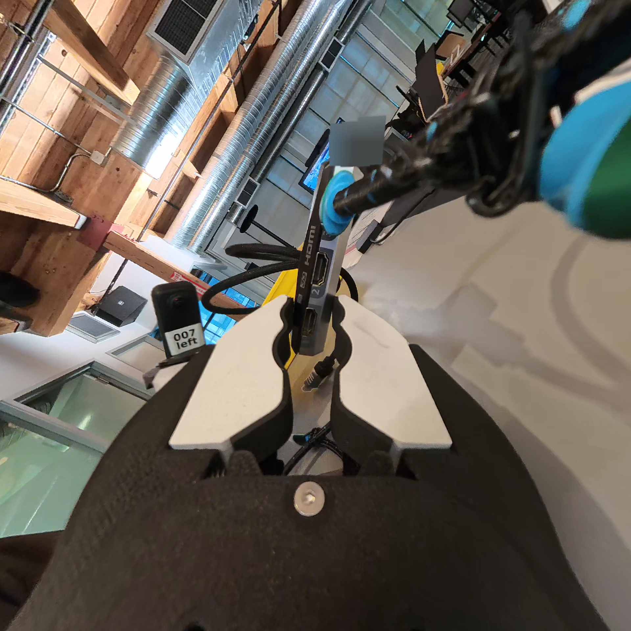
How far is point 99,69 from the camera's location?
2006mm

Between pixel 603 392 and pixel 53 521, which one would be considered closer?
pixel 603 392

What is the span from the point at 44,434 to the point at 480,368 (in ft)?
9.761

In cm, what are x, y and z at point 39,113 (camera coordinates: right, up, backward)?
(-219.2, 160.9, -210.6)

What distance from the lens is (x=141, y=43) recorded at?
2497 mm

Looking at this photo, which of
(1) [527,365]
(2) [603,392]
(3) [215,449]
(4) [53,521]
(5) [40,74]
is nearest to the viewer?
(3) [215,449]

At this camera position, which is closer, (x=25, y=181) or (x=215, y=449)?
(x=215, y=449)

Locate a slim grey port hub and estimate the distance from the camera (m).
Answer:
[317,259], 0.118 m

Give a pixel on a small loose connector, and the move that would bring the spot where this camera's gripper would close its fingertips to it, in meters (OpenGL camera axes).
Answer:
[317, 375], offset (0.004, -0.081, -0.173)

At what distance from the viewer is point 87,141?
8.380 feet

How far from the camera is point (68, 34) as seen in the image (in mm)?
1723

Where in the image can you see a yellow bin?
[276, 283]

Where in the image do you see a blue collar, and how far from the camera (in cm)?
(332, 219), 10.1 cm

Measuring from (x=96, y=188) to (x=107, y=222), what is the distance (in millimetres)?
323

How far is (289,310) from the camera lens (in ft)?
0.398

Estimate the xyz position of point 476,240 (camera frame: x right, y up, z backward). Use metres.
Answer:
(0.128, 0.060, -0.210)

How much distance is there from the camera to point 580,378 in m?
0.103

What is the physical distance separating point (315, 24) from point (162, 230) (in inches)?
169.03

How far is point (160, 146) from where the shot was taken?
2214 millimetres

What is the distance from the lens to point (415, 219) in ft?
1.175
